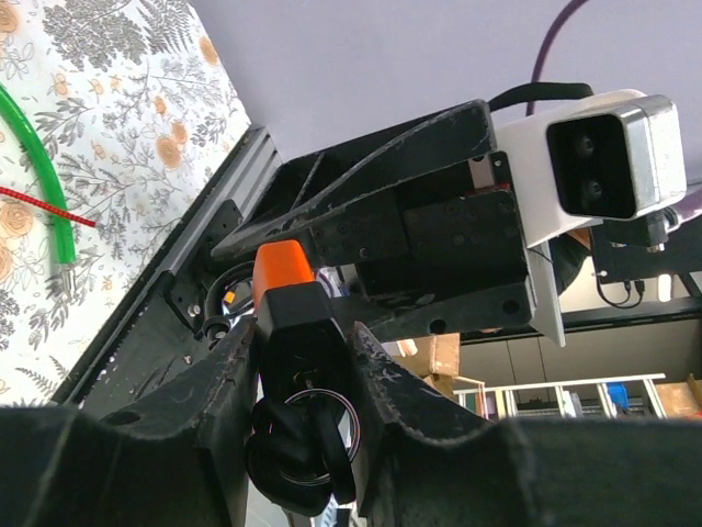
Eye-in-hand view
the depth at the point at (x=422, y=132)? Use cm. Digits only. 19.7
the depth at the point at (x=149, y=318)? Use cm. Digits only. 44.9
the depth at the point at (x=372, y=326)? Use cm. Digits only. 20.9
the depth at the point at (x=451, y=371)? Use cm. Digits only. 327.1
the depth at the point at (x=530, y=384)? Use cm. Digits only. 457.5
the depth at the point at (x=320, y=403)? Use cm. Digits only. 10.7
